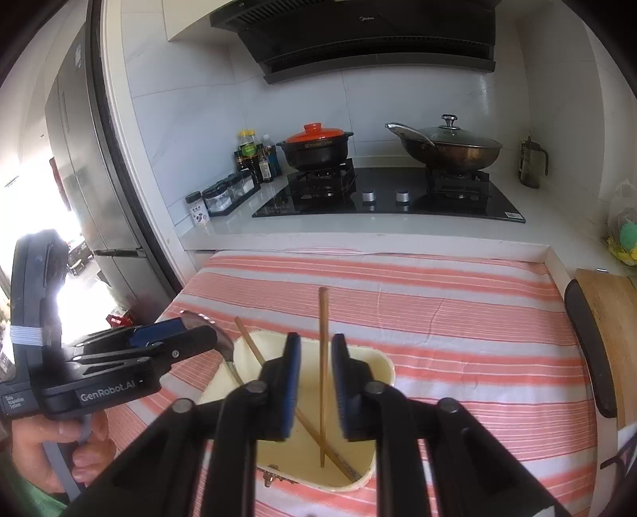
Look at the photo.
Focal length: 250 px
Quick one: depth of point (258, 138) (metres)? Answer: 0.964 metres
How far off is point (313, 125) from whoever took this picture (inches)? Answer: 26.0 inches
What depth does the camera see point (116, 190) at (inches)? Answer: 23.0 inches
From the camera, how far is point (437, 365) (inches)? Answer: 11.5 inches
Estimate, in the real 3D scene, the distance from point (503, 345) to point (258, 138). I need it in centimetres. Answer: 113.7 centimetres
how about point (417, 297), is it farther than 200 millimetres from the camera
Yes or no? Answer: yes
